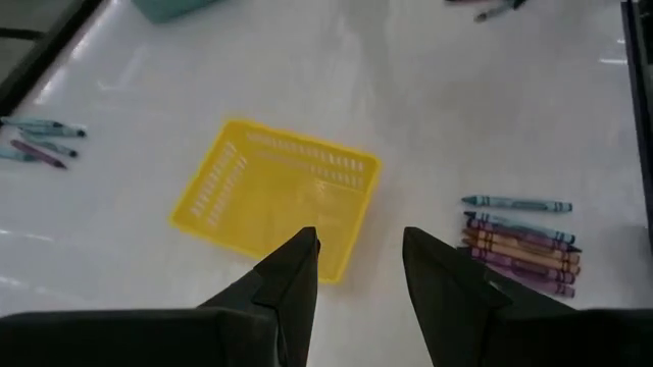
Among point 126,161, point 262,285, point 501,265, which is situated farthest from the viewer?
point 126,161

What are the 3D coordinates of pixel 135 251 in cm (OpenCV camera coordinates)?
(-18.6, 6.2, 31.4)

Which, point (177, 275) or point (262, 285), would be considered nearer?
point (262, 285)

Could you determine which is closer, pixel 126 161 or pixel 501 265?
pixel 501 265

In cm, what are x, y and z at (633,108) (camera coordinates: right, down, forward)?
(31.8, -8.2, 34.3)

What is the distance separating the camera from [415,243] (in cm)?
9.2

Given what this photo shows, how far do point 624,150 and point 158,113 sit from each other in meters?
0.505

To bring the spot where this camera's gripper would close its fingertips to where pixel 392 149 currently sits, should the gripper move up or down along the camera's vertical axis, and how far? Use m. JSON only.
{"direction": "up", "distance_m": 0.058}

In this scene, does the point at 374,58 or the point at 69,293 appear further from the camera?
the point at 374,58

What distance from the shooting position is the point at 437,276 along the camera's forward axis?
0.078 metres

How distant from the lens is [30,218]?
336 millimetres

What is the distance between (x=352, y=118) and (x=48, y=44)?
1.471ft

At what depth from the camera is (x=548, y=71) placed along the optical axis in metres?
0.376

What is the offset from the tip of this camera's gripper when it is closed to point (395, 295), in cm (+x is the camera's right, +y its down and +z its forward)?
(4.5, 7.2, 16.7)

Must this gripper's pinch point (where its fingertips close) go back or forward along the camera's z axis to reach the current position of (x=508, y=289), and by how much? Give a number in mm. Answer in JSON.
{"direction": "back", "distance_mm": 45}

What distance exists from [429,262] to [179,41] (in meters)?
0.487

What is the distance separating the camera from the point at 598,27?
0.400m

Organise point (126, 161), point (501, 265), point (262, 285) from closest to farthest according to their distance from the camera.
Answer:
point (262, 285)
point (501, 265)
point (126, 161)

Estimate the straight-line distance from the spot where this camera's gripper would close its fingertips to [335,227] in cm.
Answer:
20.0

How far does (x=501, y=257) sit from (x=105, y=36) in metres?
0.572

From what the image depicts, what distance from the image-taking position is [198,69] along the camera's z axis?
42.4 cm

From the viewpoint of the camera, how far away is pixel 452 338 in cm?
7.2

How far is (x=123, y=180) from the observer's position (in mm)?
354

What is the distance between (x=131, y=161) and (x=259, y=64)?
191 millimetres

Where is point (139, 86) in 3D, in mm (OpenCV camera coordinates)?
(-243, -129, 418)

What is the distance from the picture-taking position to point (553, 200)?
30.3 centimetres

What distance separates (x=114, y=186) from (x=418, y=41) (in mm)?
393
